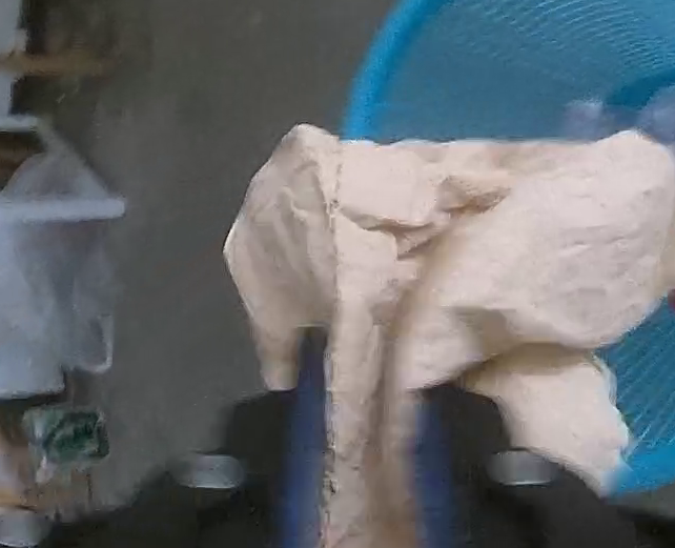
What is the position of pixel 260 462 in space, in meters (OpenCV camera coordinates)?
(-0.011, 0.028, 0.092)

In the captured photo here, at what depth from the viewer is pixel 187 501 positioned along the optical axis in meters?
0.081

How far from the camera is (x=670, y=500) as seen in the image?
0.431 m

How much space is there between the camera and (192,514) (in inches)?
3.07

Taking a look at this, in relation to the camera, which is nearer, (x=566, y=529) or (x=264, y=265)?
(x=566, y=529)

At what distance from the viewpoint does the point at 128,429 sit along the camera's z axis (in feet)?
4.206

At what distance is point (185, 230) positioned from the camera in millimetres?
963

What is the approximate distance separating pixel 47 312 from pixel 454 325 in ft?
4.395

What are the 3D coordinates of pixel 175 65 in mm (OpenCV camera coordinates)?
(-252, -314, 936)

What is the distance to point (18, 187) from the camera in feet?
4.164

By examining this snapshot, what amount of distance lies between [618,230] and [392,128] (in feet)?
0.799

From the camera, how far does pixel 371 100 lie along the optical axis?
1.065ft

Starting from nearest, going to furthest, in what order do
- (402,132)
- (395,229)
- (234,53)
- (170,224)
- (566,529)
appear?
(566,529)
(395,229)
(402,132)
(234,53)
(170,224)

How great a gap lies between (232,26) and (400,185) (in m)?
0.767

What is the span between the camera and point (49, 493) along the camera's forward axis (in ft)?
4.966

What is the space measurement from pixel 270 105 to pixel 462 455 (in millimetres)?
712

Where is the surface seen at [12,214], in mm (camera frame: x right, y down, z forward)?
(-556, -88, 1006)

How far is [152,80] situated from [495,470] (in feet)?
3.363

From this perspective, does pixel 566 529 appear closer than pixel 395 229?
Yes

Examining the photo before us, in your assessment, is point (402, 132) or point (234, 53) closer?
point (402, 132)

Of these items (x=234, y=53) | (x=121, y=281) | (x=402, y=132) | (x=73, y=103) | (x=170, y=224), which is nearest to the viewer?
(x=402, y=132)

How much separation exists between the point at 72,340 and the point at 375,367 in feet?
4.312

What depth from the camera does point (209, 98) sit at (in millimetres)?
865
